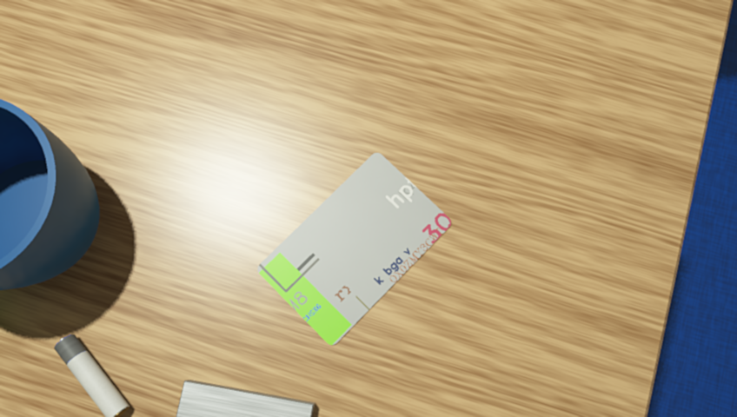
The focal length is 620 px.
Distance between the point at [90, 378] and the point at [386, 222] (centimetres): 15.6
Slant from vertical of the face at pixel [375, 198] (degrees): 90
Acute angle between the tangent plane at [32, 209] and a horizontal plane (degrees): 0
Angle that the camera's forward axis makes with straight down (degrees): 13
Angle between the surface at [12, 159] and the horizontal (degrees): 73
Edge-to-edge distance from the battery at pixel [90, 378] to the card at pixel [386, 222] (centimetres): 8.4
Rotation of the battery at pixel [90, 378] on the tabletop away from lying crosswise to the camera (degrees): 48
